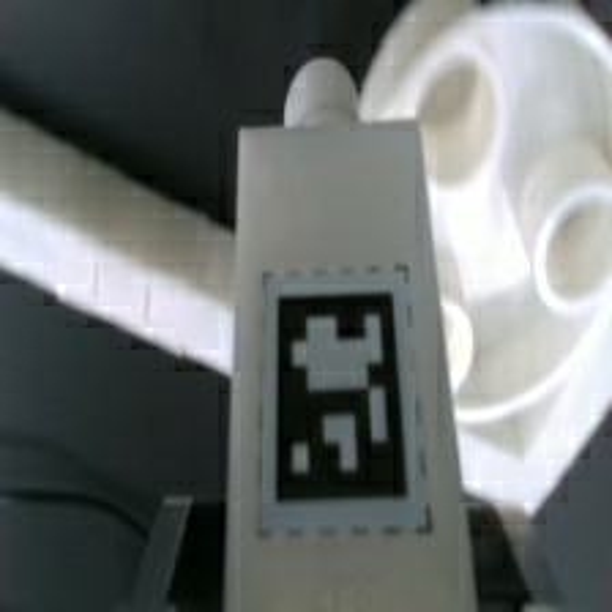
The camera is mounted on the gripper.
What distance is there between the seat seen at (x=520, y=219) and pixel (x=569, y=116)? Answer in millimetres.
Measured in 3D, the distance from the seat seen at (x=520, y=219) to pixel (x=569, y=116) is 26 millimetres.
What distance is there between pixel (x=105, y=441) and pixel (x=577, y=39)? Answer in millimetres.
Measured in 3D, the distance from pixel (x=105, y=441) to pixel (x=577, y=39) is 248 millimetres.
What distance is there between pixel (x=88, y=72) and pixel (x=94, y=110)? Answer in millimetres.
Measured in 3D, the distance from pixel (x=88, y=72) to pixel (x=94, y=110) is 9 millimetres.
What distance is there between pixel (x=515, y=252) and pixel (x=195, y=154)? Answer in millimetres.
Measured in 3D, the distance from pixel (x=515, y=252) to pixel (x=195, y=154) is 133 millimetres.
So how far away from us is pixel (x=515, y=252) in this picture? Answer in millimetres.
Pixel (x=515, y=252) lies at roughly 173 millimetres from the camera.
